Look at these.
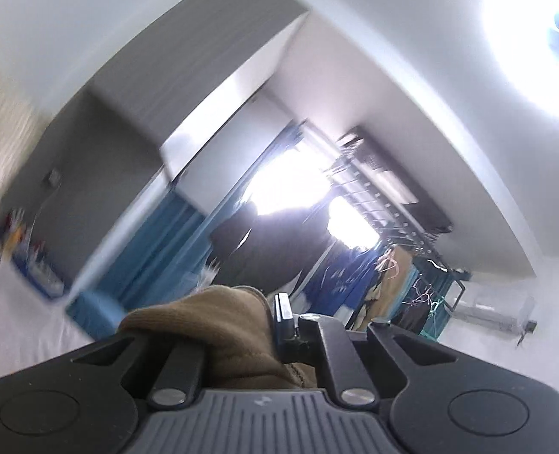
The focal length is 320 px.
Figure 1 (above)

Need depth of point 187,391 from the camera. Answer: 0.06 m.
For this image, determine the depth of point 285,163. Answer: 2.72 m.
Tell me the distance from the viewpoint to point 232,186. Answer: 2.61 m.
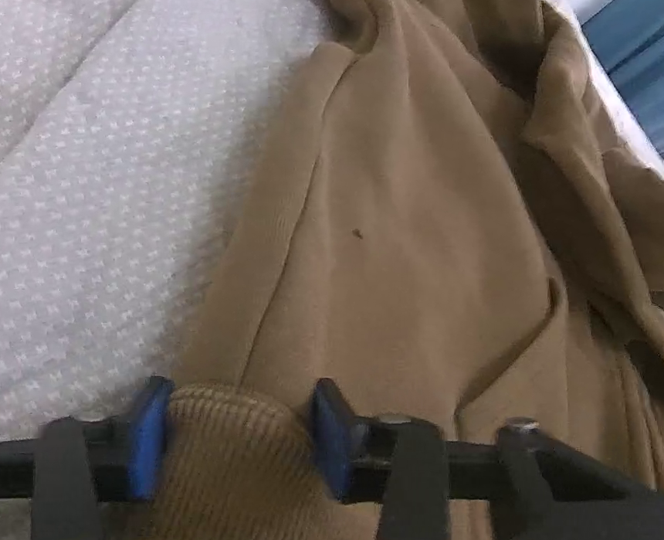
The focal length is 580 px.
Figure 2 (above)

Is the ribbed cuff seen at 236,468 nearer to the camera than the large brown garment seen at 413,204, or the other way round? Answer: The ribbed cuff.
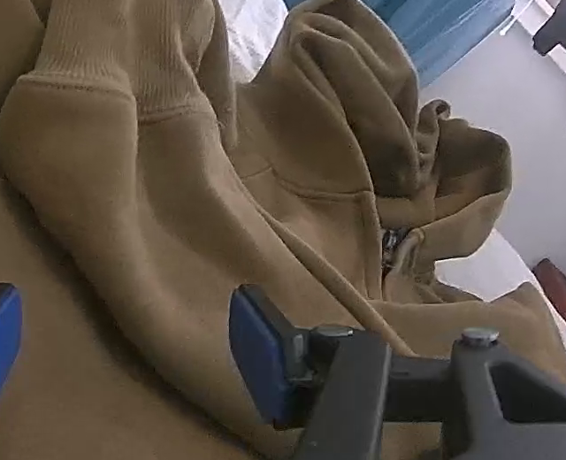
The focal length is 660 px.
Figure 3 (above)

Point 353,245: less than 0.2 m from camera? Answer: No.
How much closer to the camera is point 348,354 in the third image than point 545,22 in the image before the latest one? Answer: 0.39 m.
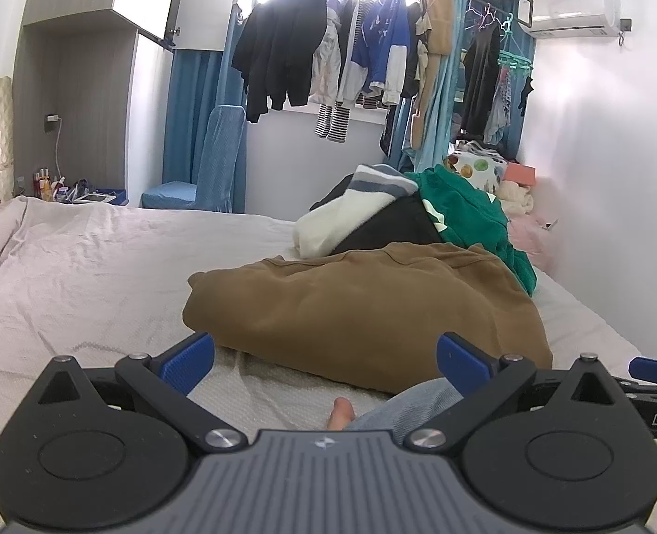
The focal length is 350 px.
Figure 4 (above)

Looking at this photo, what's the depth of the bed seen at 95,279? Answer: 0.65 m.
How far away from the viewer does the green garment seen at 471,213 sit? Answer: 0.73 m.
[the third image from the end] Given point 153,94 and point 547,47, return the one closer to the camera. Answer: Point 153,94.
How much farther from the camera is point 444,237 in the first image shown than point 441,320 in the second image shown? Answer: 2.58 m.
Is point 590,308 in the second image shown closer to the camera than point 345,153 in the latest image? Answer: Yes.
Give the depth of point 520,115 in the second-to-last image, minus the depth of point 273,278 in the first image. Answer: 0.76 m.
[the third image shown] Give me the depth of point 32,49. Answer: 0.24 m.
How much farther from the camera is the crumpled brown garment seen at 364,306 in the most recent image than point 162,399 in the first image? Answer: 0.43 m.
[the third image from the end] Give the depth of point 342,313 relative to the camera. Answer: 0.21 m.
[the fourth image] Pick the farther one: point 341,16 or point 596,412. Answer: Point 341,16.
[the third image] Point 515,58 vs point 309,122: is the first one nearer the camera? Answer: No.
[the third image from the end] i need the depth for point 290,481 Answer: 0.14 m.
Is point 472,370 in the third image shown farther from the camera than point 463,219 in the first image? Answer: No.
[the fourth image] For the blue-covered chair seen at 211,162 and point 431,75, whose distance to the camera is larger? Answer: The blue-covered chair seen at 211,162.
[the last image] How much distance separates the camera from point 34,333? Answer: 0.44 m.
